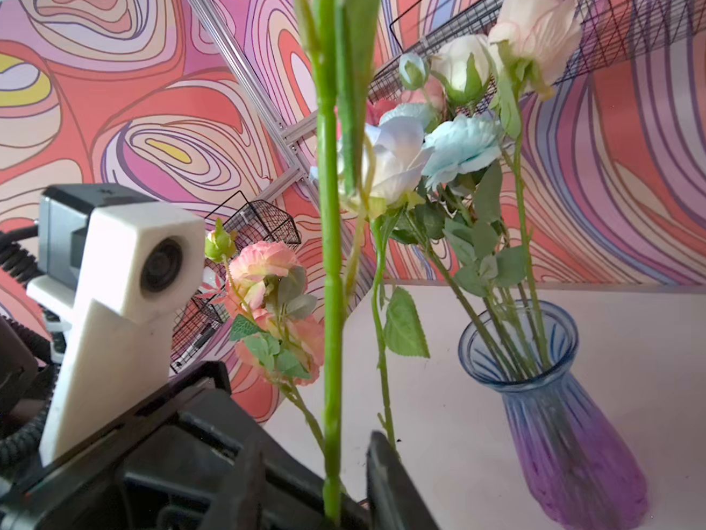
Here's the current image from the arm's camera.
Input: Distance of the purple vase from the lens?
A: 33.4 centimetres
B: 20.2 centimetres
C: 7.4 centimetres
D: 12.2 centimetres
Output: A
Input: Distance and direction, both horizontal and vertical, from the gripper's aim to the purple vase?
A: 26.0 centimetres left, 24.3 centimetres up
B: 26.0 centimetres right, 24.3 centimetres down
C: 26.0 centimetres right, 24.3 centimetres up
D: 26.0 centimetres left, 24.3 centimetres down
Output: B
